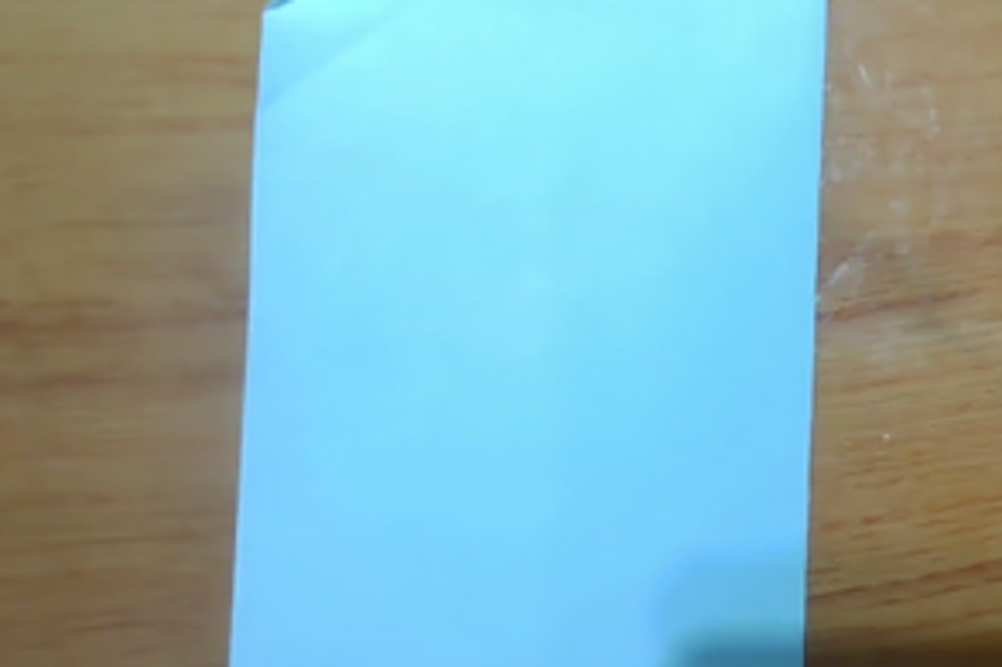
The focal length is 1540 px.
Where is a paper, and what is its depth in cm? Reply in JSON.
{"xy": [542, 100], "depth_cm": 42.2}
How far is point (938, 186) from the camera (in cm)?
42.4
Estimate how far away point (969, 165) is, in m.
0.424
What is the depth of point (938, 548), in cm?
42.5
